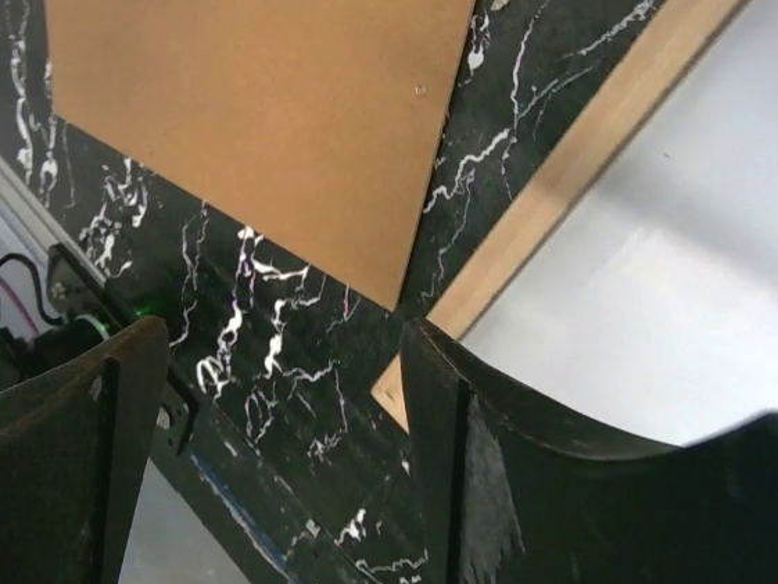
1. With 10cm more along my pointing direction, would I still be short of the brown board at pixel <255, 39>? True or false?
True.
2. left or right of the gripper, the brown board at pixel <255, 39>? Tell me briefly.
The lateral correction needed for the brown board at pixel <255, 39> is to the left.
